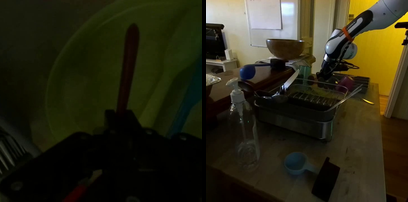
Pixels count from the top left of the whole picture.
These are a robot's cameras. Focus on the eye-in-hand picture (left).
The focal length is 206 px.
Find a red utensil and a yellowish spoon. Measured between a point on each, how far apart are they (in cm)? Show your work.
Red utensil: pixel (128, 64), depth ≈ 14.2 cm
Yellowish spoon: pixel (185, 47), depth ≈ 16.4 cm
Offset in the image plane ≈ 5.4 cm
Depth offset = 16.4 − 14.2 = 2.2 cm
Total distance = √(offset in the image plane² + depth offset²) = √(5.4² + 2.2²) = 5.8 cm
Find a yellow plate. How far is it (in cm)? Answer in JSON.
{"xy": [73, 92], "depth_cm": 18.5}
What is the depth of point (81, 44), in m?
0.162
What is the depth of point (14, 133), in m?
0.153
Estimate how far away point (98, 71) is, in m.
0.176
